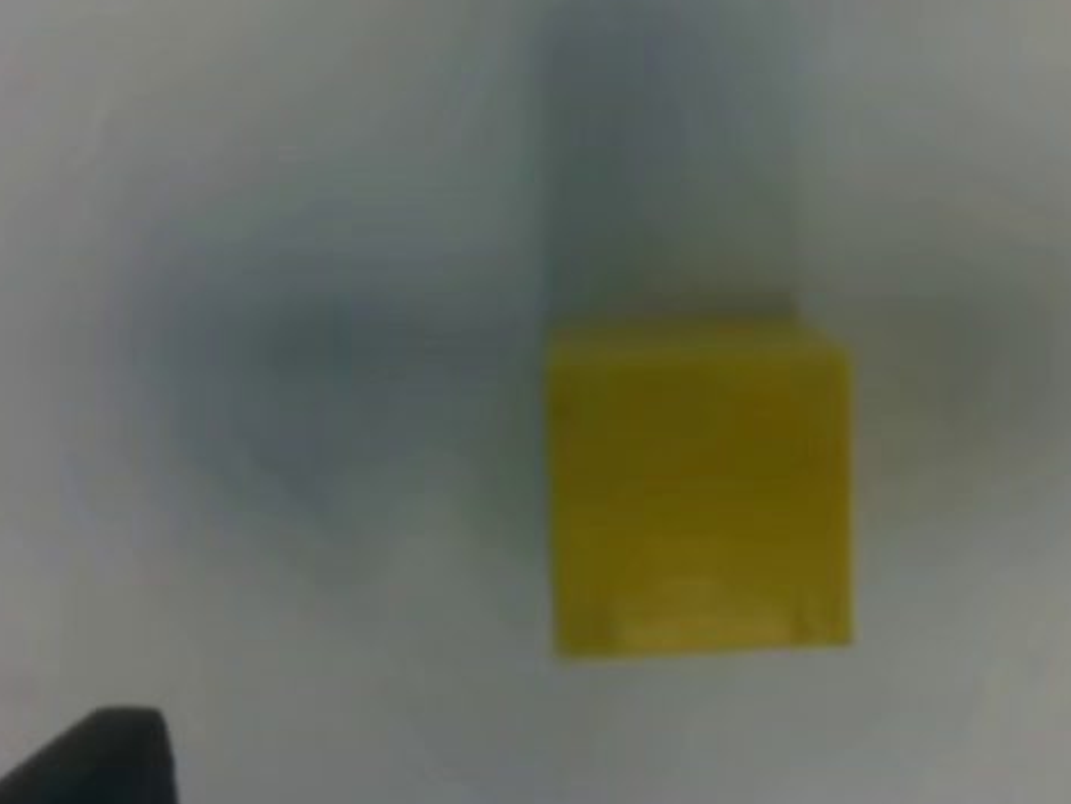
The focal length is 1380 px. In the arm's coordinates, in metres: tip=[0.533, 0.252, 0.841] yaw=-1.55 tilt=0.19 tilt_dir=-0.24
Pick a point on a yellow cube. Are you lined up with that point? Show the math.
Yellow cube: pixel (697, 437)
Spot straight below the gripper: (659, 551)
Error right in the image ≈ 0.005 m
Error up in the image ≈ 0.015 m
Image right, in the arm's axes = (cos(yaw), sin(yaw)) = (cos(-1.55), sin(-1.55)) = (0.021, -1.000)
Image up, in the arm's axes = (-sin(yaw), cos(yaw)) = (1.000, 0.021)
Move = error right × image right + error up × image up = 0.005 × (0.021, -1.000) + 0.015 × (1.000, 0.021) = (0.015, -0.005) m
New position = tip + move = (0.533, 0.252) + (0.015, -0.005) = (0.548, 0.247) m
Length of the move = √(0.015² + (-0.005)²) = 0.016 m
Lined up (within 0.02 m)? 0.016 < 0.02, so yes
